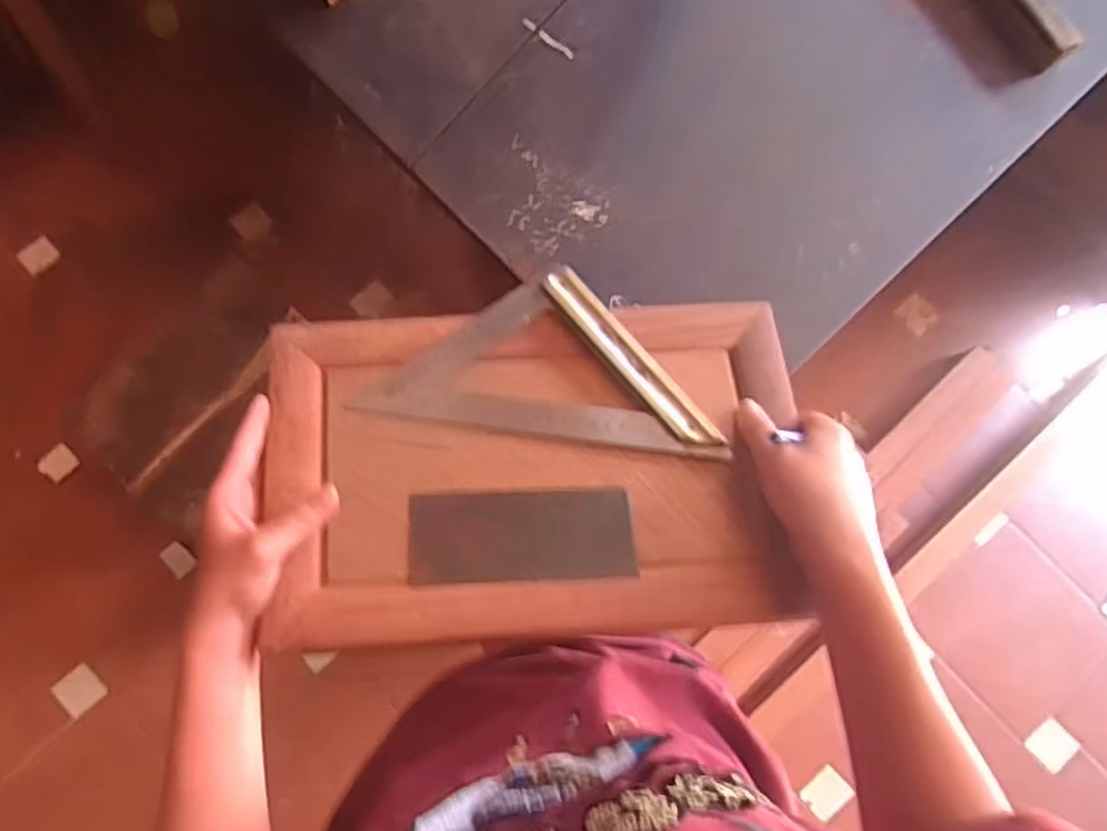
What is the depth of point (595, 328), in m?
0.513
